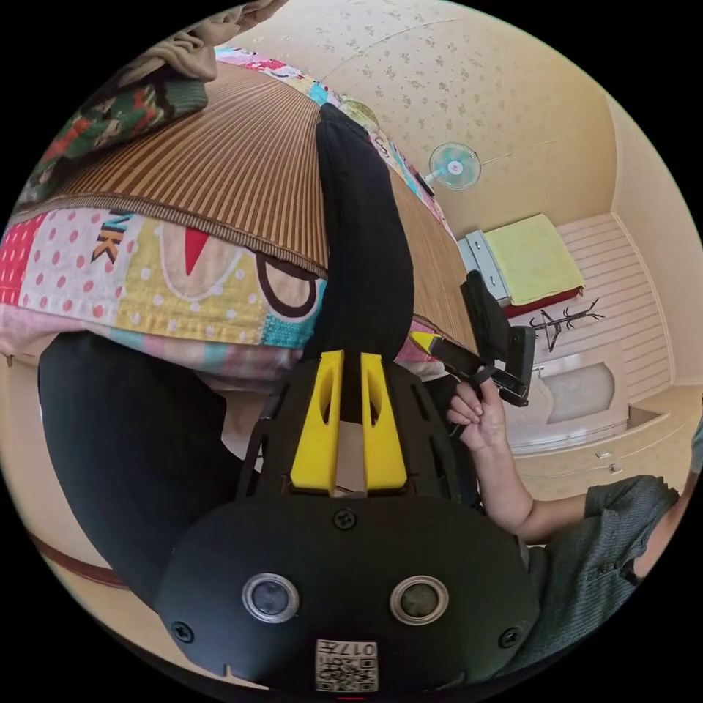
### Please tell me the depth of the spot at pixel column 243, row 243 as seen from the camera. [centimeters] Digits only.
16

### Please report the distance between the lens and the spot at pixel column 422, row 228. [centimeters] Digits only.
70

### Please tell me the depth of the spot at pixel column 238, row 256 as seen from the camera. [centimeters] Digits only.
16

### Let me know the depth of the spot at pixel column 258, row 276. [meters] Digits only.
0.17

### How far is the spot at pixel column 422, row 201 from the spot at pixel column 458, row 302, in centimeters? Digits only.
71

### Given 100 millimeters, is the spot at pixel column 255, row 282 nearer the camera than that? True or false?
false

